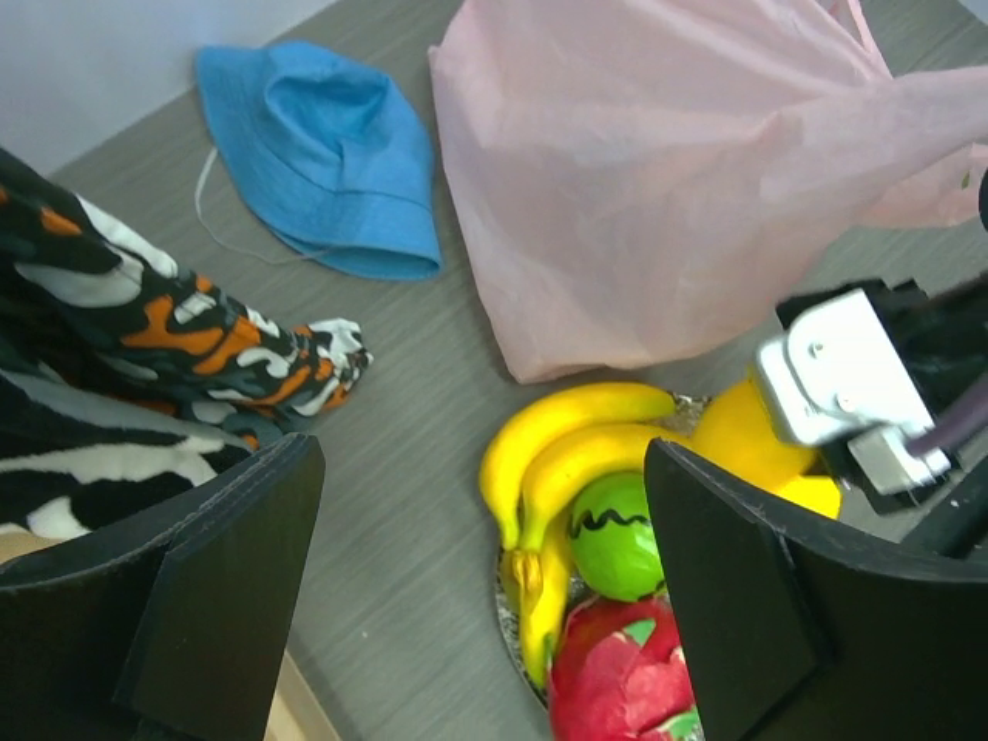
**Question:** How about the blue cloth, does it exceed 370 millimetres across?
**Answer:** no

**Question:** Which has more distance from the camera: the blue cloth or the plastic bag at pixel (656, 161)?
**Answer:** blue cloth

